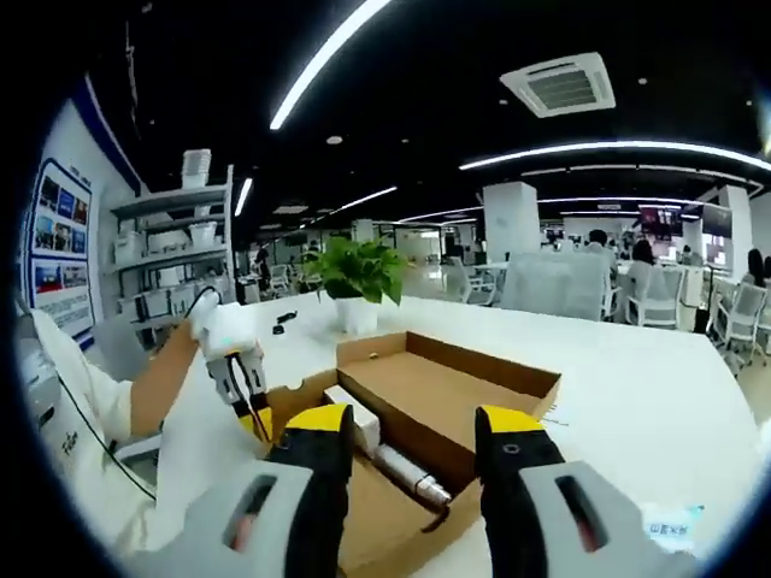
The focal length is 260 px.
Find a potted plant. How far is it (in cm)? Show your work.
Location: (357, 271)
Edges: (331, 297), (397, 254)
Size in pixels = √((397 - 331)² + (297 - 254)²) = 79 px
True size ≈ 25.5 cm
Distance from the camera = focal length × true size / size in pixels = 260 × 25.5 / 79 = 83.9 cm
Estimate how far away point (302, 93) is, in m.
1.623
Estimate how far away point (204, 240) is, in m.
1.856
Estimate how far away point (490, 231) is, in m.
5.265
